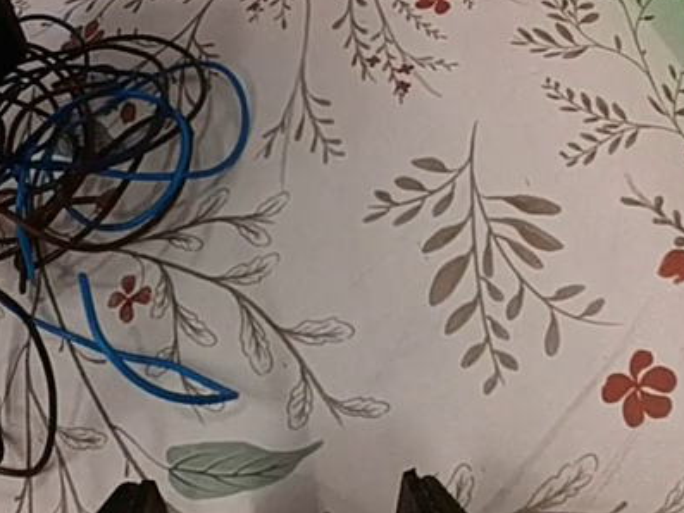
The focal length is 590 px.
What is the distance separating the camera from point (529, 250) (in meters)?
0.13

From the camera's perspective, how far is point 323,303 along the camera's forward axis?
0.14 meters

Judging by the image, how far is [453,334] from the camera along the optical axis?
12.8cm

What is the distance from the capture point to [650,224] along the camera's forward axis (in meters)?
0.13

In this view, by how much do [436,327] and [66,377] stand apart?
0.303 ft

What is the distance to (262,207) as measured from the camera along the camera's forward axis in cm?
14.9

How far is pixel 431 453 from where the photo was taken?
0.389ft

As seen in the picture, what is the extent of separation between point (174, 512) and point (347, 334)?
5.6 cm

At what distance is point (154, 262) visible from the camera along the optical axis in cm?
14.7

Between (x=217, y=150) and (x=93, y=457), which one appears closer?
(x=93, y=457)

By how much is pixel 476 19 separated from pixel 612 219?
74mm

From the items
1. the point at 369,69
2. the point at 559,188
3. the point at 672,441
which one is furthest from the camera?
the point at 369,69

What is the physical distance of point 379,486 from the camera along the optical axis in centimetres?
11.7

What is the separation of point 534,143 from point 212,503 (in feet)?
0.38

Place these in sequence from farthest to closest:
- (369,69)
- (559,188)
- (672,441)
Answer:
(369,69) > (559,188) > (672,441)

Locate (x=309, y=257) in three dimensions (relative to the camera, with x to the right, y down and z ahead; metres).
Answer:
(-0.008, 0.000, 0.141)

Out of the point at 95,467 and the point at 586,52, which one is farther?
the point at 586,52

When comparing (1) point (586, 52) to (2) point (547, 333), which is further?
(1) point (586, 52)

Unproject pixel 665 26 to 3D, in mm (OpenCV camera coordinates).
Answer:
(103, -68, 154)

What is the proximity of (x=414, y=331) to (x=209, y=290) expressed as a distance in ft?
0.17

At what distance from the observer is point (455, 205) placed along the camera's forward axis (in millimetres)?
141

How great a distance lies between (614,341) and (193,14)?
16.4 centimetres

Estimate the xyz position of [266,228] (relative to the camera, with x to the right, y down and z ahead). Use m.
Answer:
(-0.019, -0.007, 0.146)
